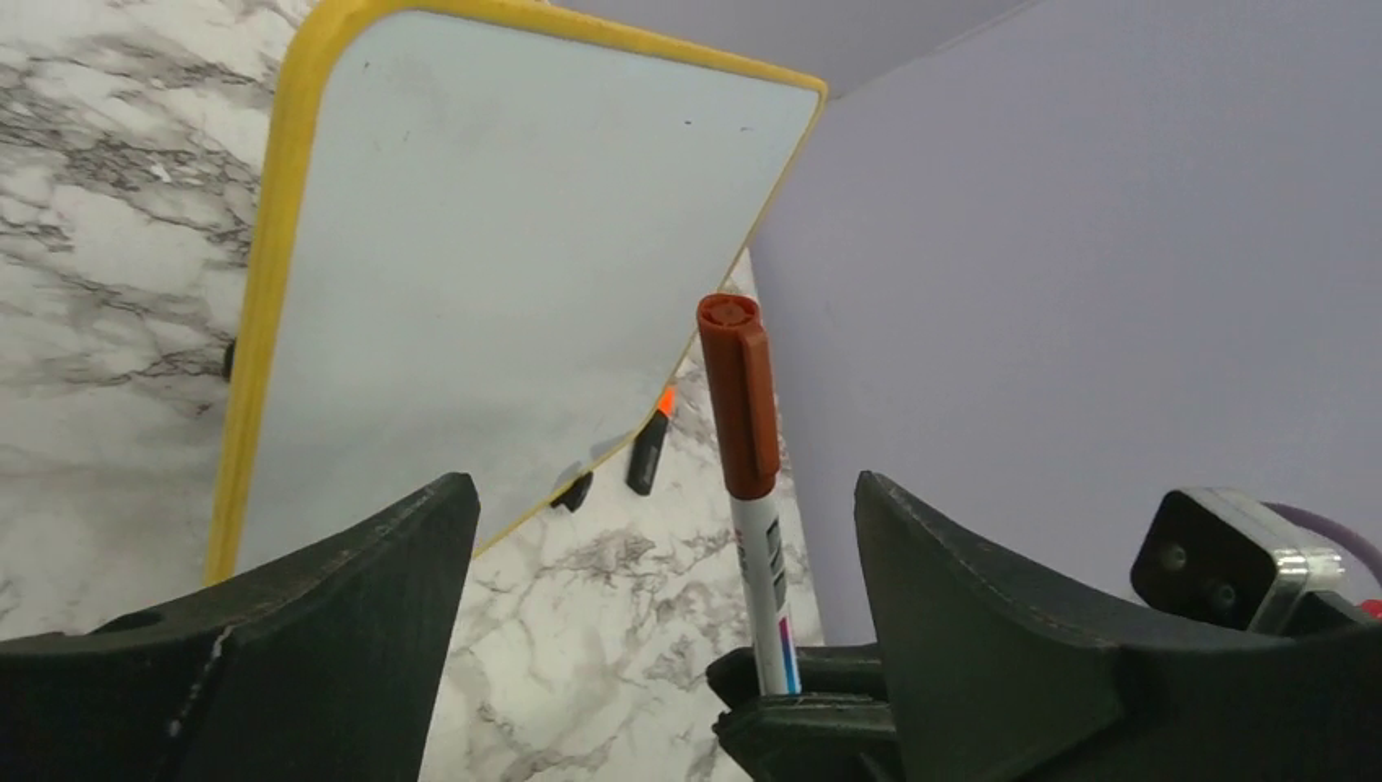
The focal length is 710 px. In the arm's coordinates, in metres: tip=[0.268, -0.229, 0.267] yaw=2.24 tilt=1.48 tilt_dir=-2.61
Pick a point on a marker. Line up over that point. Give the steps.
Marker: at (727, 313)
Where the gripper would land: (663, 488)
Error right in the image ≈ -0.025 m, after correcting for the viewing angle (in raw pixels, the point is right of the landing spot)
Error up in the image ≈ 0.017 m
Image right, in the arm's axes = (cos(yaw), sin(yaw)) = (cos(2.24), sin(2.24)) = (-0.620, 0.784)
Image up, in the arm's axes = (-sin(yaw), cos(yaw)) = (-0.784, -0.620)
Move = error right × image right + error up × image up = -0.025 × (-0.620, 0.784) + 0.017 × (-0.784, -0.620) = (0.002, -0.030) m
New position = tip + move = (0.268, -0.229) + (0.002, -0.030) = (0.270, -0.259) m
Length of the move = √(0.002² + (-0.030)²) = 0.030 m
Lined up before the move (within 0.02 m)? 0.030 ≥ 0.02, so no
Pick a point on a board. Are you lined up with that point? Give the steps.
Board: at (530, 155)
Where the gripper would land: (663, 488)
Error right in the image ≈ -0.023 m
Error up in the image ≈ 0.103 m
Image right, in the arm's axes = (cos(yaw), sin(yaw)) = (cos(2.24), sin(2.24)) = (-0.620, 0.784)
Image up, in the arm's axes = (-sin(yaw), cos(yaw)) = (-0.784, -0.620)
Move = error right × image right + error up × image up = -0.023 × (-0.620, 0.784) + 0.103 × (-0.784, -0.620) = (-0.066, -0.082) m
New position = tip + move = (0.268, -0.229) + (-0.066, -0.082) = (0.202, -0.311) m
Length of the move = √((-0.066)² + (-0.082)²) = 0.105 m
Lined up (within 0.02 m)? 0.105 ≥ 0.02, so no
